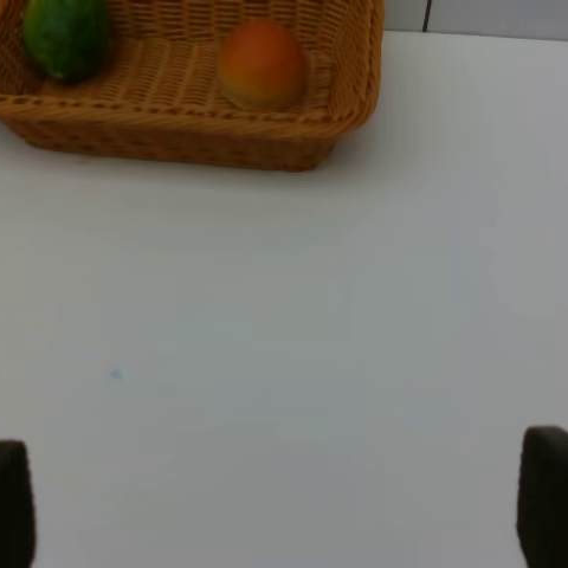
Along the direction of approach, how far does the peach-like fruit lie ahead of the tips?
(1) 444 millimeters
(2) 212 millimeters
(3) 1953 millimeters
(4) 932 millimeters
1
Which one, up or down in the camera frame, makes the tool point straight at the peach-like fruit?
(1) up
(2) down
1
